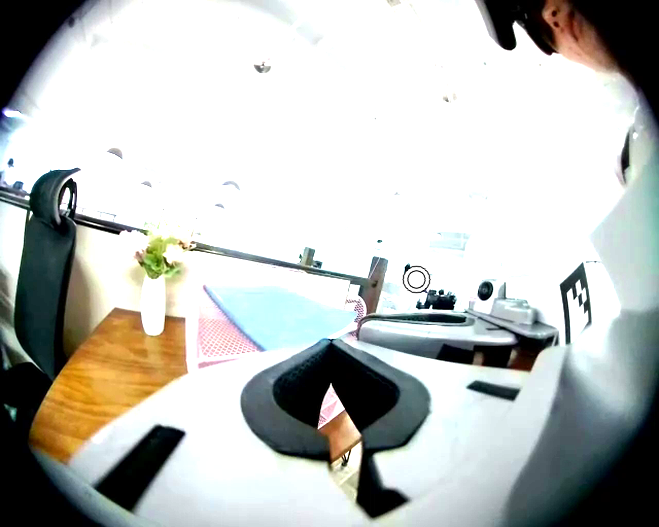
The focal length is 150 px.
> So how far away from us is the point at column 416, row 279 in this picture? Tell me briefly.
Approximately 3.09 m.
